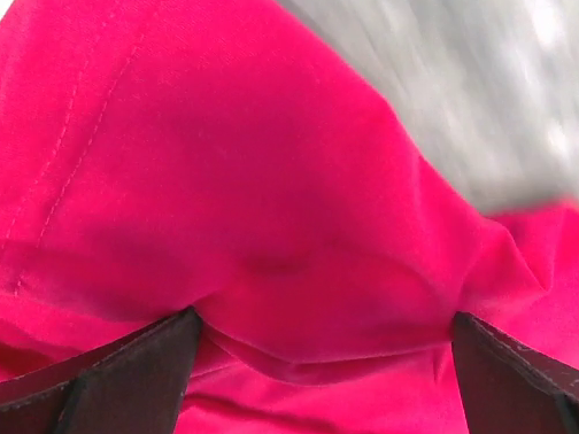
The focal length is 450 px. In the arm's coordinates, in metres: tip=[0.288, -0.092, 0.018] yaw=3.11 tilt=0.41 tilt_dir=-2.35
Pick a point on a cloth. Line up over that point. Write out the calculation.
Cloth: at (178, 150)
Where the gripper would land: (321, 319)
Offset right in the image ≈ -0.035 m
Offset up in the image ≈ 0.058 m
Image right, in the arm's axes = (cos(yaw), sin(yaw)) = (cos(3.11), sin(3.11)) = (-1.000, 0.032)
Image up, in the arm's axes = (-sin(yaw), cos(yaw)) = (-0.032, -1.000)
Move = offset right · image right + offset up · image up = -0.035 · (-1.000, 0.032) + 0.058 · (-0.032, -1.000) = (0.033, -0.059) m
Target = tip + move = (0.288, -0.092) + (0.033, -0.059) = (0.321, -0.151) m
Length of the move = √(0.033² + (-0.059)²) = 0.068 m
Lined up to begin with (within 0.02 m)? 0.068 ≥ 0.02, so no
